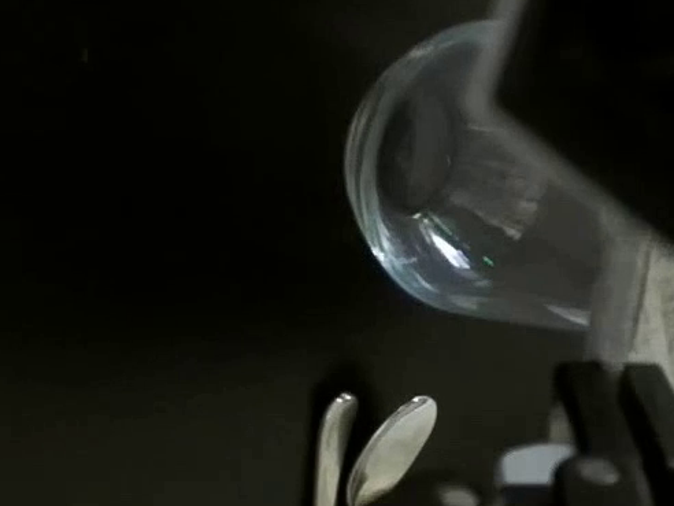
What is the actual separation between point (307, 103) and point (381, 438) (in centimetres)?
12.0

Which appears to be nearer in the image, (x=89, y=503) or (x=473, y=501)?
(x=473, y=501)

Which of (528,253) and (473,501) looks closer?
(473,501)

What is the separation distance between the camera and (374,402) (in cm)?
35.6

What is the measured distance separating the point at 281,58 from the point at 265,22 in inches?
0.44

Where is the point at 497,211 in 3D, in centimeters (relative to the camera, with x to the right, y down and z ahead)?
(5.2, -1.3, 32.2)

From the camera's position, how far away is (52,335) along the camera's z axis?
0.868 feet

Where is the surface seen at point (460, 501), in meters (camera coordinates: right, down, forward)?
(0.015, 0.029, 0.116)

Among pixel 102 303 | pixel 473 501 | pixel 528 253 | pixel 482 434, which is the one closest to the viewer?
pixel 473 501

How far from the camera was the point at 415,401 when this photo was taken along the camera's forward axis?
1.149 feet

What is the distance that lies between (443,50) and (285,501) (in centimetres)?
15.7

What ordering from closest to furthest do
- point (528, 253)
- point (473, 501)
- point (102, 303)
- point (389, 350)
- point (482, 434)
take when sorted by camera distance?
point (473, 501)
point (102, 303)
point (528, 253)
point (389, 350)
point (482, 434)

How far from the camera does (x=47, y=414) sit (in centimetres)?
26.9

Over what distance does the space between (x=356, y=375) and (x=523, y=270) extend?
0.076 m

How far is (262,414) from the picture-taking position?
1.052 feet

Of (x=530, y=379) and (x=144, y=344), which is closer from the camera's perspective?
(x=144, y=344)

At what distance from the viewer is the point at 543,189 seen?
12.41 inches

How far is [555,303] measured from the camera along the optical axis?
0.279 m

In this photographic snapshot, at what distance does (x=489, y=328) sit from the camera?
0.392 metres

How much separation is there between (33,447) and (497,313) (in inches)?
5.29

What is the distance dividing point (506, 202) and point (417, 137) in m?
0.037

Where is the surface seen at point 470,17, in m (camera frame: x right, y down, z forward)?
(0.045, -0.078, 0.337)

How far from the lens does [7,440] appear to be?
0.263 meters
